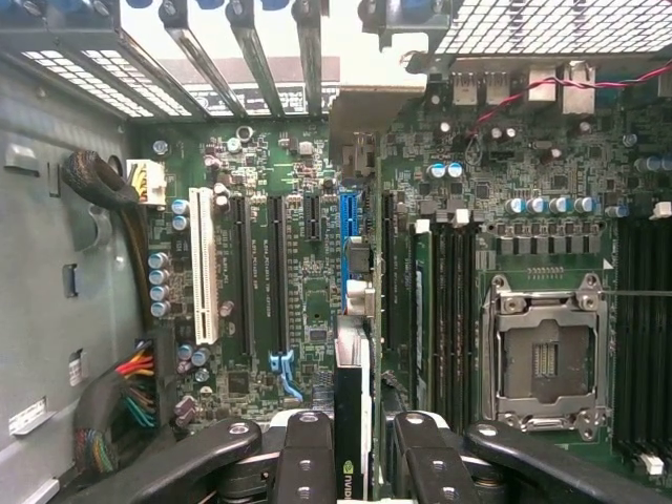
<question>Seen from the camera, which is farther off, the surface at (x=111, y=378) or the surface at (x=24, y=195)?</question>
<answer>surface at (x=111, y=378)</answer>
<question>Could you check which is nearer to the camera, the surface at (x=581, y=306) or the surface at (x=81, y=381)?</question>
<answer>surface at (x=81, y=381)</answer>
<question>For this image, determine the depth of the surface at (x=305, y=370). In centimetres, please.</question>
<answer>24</answer>
<question>What distance separates the surface at (x=111, y=378) from the surface at (x=581, y=306) (centimetres)?</question>
<answer>25</answer>
<question>What's the length of the vector from the surface at (x=521, y=316) to the surface at (x=435, y=264) (centimetres)?</question>
<answer>6</answer>
<question>How far does the surface at (x=521, y=316) lie from the point of view of this shot (centimetres)?</question>
<answer>24</answer>
<question>Need depth of the surface at (x=435, y=264) from the camera. In centimetres, please.</question>
<answer>24</answer>
